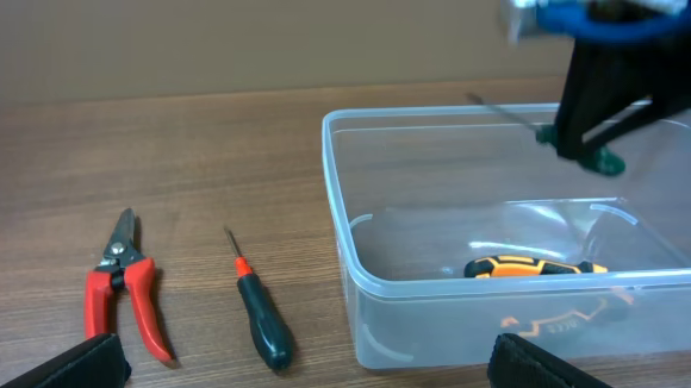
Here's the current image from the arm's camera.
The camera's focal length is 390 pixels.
Is the small red-and-black screwdriver at (260, 321) right or left of the gripper's fingertips from this viewpoint?
Answer: left
Looking at the picture, is the green-handled screwdriver at (599, 161) to the right or to the left of the fingertips?
Answer: right
